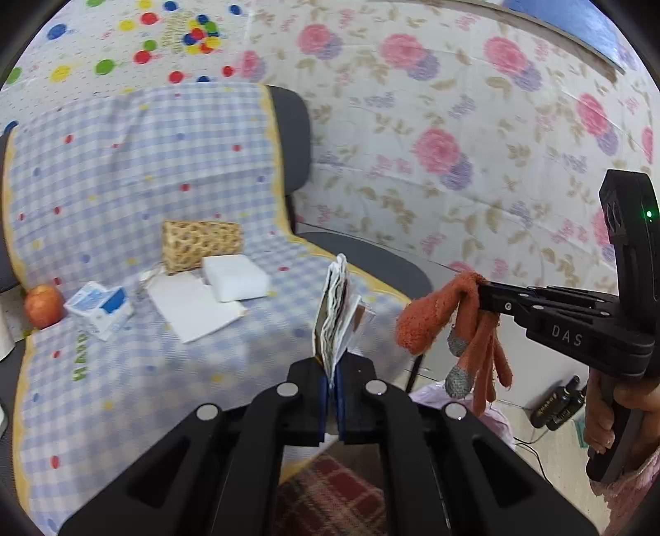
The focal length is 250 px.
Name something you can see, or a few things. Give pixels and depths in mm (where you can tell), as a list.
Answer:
- blue-white carton (101,307)
- woven basket (198,243): 349 mm
- white block (235,276): 310 mm
- blue checked cloth (124,186): 294 mm
- crumpled white paper wrapper (335,318): 100 mm
- white sheet (194,305): 293 mm

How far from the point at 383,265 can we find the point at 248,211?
29.0 cm

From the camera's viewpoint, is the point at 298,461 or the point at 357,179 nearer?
the point at 298,461

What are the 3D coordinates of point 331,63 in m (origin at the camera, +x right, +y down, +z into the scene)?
(0.006, -0.569, 0.496)

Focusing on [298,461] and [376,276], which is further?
[376,276]

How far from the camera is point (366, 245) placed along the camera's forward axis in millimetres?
505

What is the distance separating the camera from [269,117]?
1.484 feet

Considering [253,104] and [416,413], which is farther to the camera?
[253,104]

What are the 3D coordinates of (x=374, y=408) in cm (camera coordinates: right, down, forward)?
(1.4, 4.1, 7.2)

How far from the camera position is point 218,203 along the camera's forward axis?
44.2 centimetres

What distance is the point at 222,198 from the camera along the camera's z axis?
444mm

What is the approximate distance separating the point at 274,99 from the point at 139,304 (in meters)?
0.486

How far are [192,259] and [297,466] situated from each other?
1.040 feet

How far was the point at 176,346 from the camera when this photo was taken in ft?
0.748

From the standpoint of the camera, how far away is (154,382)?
0.182 metres

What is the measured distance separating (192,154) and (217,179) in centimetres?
7.2

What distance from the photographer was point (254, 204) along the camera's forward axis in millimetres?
495

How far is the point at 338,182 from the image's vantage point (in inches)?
25.56
